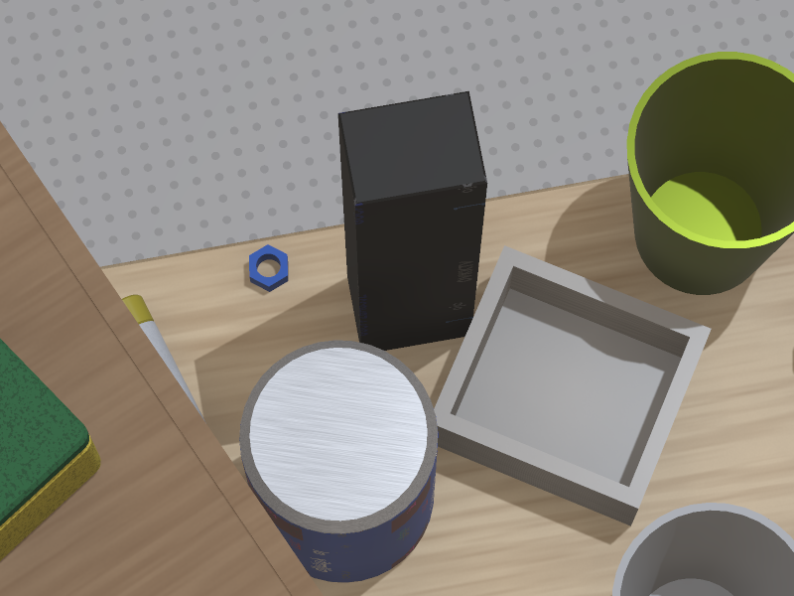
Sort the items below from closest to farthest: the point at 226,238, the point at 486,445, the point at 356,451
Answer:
the point at 356,451 < the point at 486,445 < the point at 226,238

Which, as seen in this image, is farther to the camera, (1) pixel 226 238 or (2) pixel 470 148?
(1) pixel 226 238

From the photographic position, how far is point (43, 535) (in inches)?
25.52

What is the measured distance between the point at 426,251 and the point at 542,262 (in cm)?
11.0

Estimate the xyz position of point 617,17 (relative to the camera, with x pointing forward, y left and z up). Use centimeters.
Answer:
(180.0, -15.1, 19.1)

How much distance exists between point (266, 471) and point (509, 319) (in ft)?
0.553

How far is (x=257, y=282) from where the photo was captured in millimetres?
1104

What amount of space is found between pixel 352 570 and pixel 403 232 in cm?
16.4

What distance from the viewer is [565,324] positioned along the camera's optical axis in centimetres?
110.2

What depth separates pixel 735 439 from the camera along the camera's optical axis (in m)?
1.091

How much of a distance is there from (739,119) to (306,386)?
221 millimetres

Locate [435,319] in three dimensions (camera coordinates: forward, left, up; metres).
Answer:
(1.068, -0.015, -0.009)

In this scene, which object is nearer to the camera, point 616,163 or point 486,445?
point 486,445

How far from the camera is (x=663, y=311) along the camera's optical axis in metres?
1.070

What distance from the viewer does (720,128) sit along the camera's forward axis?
3.549ft

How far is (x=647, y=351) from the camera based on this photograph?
1.098 m

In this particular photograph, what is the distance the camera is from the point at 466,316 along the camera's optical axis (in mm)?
1072
